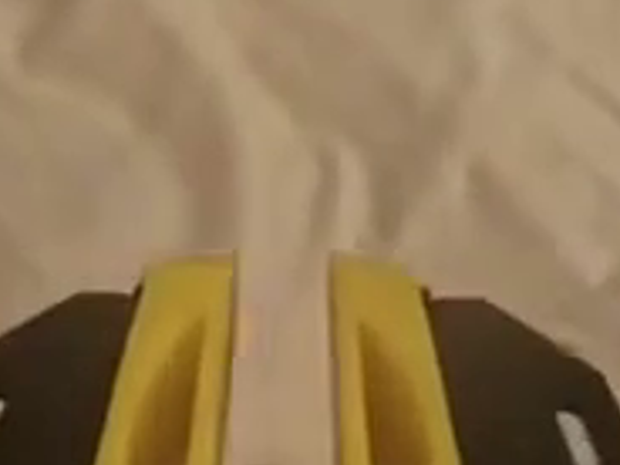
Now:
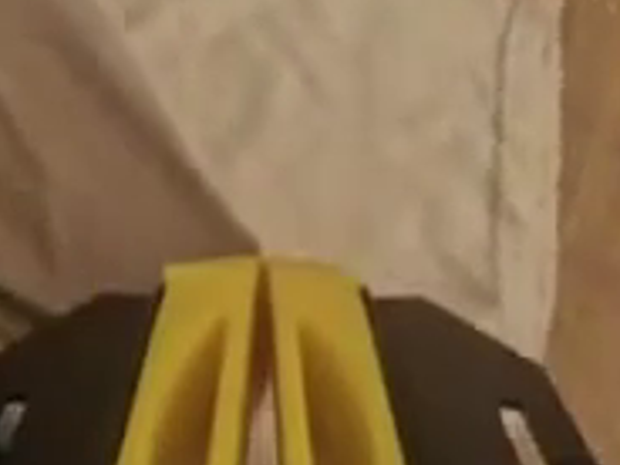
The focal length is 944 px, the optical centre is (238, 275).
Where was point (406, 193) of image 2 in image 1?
out of view
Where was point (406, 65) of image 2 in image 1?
out of view
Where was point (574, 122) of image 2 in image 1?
out of view
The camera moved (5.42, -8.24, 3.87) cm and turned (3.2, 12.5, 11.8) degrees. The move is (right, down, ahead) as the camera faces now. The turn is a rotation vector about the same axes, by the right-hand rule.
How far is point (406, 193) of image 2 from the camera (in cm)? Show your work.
Match in image 1: out of view, so can't triangulate
Estimated depth ≈ 37.7 cm
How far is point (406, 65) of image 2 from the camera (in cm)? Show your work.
Match in image 1: out of view, so can't triangulate
Estimated depth ≈ 41.5 cm
